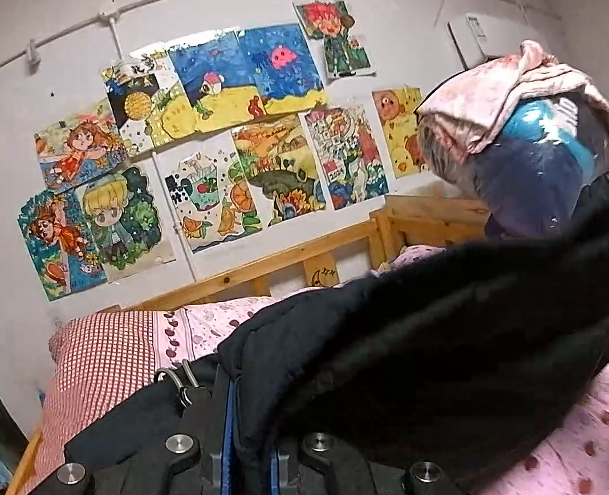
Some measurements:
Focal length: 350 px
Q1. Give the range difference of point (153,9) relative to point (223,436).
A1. ~891 millimetres

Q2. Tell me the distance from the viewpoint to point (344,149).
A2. ~1280 millimetres

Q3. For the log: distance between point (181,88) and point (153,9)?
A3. ~351 millimetres

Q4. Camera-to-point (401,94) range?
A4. ~1335 millimetres

